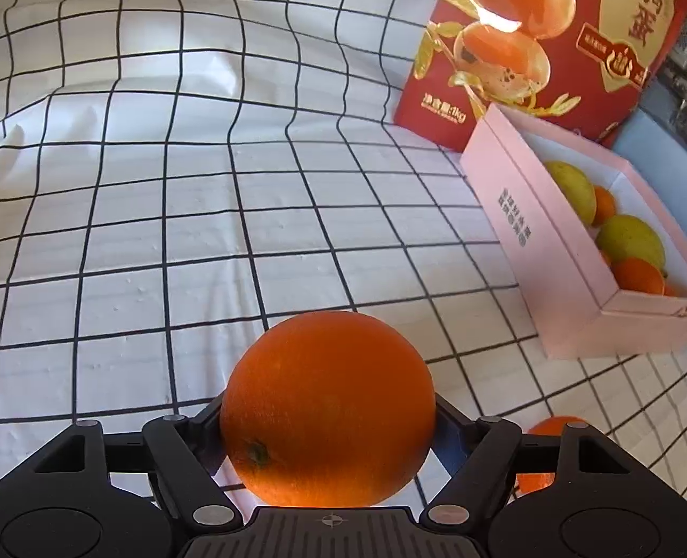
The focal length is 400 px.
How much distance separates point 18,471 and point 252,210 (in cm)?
20.1

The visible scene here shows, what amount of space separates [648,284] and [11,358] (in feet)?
1.229

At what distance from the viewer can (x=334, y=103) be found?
1.031ft

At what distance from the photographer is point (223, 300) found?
0.632ft

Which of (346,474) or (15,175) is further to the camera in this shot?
(15,175)

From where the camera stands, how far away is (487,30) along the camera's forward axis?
26.6 cm

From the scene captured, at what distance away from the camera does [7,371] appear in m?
0.135

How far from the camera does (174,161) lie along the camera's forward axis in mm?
253

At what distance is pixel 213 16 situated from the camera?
0.241 meters

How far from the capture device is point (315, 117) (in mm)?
310

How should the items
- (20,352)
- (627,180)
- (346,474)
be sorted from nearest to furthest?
1. (346,474)
2. (20,352)
3. (627,180)

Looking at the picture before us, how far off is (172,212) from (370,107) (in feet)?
0.676

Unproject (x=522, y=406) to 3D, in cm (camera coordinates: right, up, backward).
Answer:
(9.8, -6.8, -19.4)

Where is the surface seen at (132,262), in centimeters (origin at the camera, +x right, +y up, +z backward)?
(-11.3, 1.0, -19.3)

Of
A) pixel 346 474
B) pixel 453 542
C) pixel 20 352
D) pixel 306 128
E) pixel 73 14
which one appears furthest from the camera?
pixel 306 128

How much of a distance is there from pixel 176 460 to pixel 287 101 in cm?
27.9

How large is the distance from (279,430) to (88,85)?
0.270 m

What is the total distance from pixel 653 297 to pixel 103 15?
404 mm

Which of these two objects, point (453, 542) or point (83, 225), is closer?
point (453, 542)

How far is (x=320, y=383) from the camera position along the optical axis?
0.348ft

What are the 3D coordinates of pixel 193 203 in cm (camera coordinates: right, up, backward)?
(-9.2, 4.8, -23.1)

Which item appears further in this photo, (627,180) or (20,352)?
(627,180)

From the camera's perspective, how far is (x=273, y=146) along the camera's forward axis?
0.944 feet
